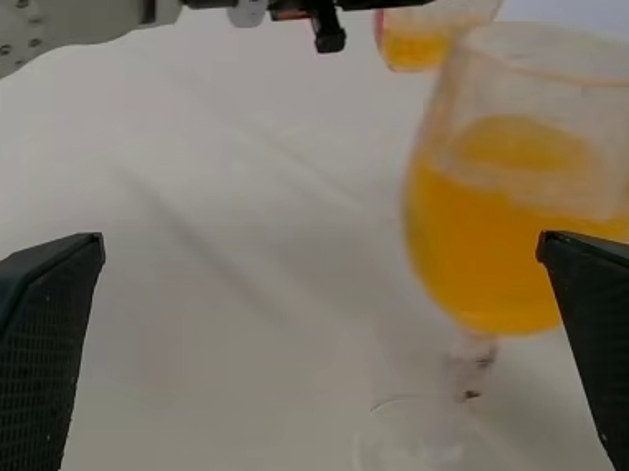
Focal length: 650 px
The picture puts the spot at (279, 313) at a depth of 34 cm.
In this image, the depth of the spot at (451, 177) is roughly 18 cm.
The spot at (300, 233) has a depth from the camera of 40 cm.
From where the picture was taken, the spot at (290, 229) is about 40 cm away.
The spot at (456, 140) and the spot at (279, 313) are 18 cm apart.
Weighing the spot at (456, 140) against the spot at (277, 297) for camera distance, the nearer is the spot at (456, 140).
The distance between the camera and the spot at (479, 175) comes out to 18 cm.
